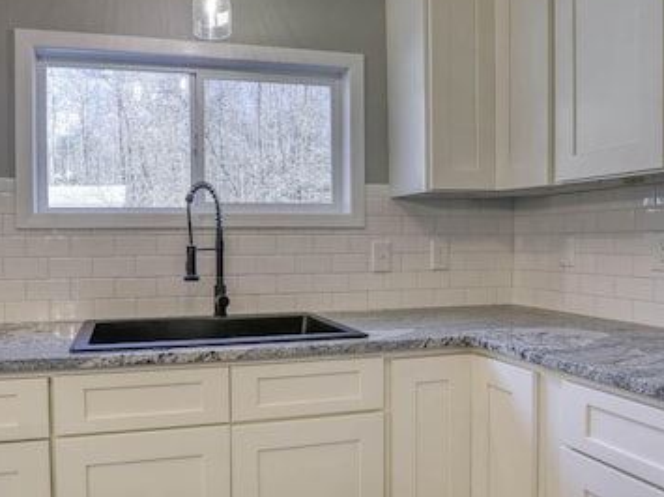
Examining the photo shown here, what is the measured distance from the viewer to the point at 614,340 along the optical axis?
5.62ft

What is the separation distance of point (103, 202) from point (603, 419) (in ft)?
5.47

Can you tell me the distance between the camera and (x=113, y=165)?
2091mm

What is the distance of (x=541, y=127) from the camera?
1966mm

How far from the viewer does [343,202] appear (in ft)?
7.74

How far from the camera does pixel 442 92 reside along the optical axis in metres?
2.09

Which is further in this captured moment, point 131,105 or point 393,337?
point 131,105

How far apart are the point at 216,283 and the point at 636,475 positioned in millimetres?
1352

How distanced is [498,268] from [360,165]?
727mm

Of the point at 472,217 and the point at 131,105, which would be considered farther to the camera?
the point at 472,217

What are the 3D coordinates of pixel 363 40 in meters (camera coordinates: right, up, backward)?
(0.11, 0.81, -2.35)

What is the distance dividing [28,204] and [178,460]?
1.02m

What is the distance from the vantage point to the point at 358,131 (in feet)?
7.66

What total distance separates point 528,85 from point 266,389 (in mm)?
1288

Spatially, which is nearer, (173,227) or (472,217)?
(173,227)

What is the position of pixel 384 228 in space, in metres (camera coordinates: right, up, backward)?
(0.20, 0.08, -2.37)

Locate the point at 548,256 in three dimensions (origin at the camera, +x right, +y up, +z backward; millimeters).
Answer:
(815, -33, -2387)

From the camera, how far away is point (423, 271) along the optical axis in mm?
2423

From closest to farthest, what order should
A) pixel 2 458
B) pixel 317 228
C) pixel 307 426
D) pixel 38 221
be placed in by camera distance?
pixel 2 458
pixel 307 426
pixel 38 221
pixel 317 228

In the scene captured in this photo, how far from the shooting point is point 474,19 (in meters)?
2.12

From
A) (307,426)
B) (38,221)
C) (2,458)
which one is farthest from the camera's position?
(38,221)

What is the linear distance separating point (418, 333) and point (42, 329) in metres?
1.15

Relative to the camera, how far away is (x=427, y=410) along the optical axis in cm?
174
